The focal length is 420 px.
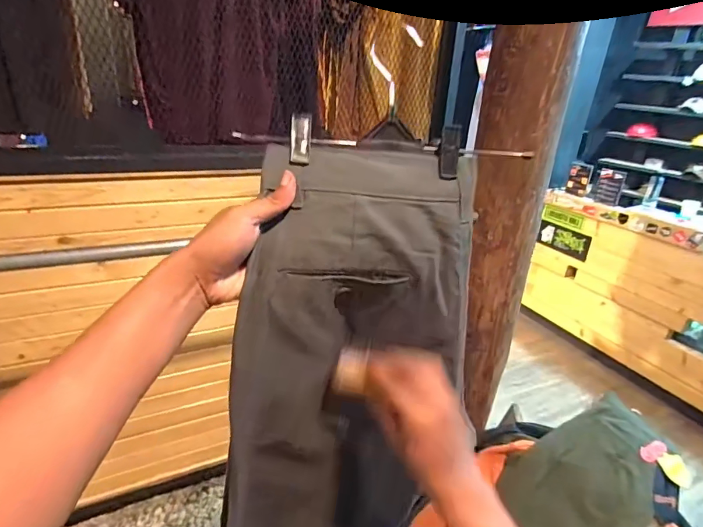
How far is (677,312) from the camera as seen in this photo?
2.245 meters

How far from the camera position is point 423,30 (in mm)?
1326

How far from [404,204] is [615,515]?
997 mm

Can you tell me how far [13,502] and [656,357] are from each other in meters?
2.907

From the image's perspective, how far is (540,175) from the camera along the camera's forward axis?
1007 millimetres

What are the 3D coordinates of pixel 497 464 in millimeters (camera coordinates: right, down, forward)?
(393, 540, 1118)

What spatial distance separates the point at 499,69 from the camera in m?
0.965

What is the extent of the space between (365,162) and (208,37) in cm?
89.6

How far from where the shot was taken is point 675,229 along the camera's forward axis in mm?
2121

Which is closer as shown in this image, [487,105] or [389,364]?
[389,364]

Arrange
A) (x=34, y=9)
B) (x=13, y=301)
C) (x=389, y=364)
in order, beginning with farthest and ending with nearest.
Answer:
(x=13, y=301), (x=34, y=9), (x=389, y=364)

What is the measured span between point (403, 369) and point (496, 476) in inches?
34.94

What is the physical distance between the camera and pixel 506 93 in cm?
96.3

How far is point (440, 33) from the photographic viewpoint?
1.327m

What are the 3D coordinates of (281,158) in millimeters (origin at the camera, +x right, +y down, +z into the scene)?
(-65, -97, 382)

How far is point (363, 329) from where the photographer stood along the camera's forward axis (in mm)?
439

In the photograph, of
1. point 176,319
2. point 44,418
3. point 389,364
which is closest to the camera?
point 44,418

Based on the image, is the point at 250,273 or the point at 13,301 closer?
the point at 250,273

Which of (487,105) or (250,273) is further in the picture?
(487,105)

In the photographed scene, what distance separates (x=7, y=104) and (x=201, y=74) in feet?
1.522

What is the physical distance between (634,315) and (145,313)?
108.72 inches

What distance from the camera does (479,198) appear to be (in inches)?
42.50

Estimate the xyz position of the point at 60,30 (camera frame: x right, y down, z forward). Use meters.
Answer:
(-0.683, -0.546, 0.975)
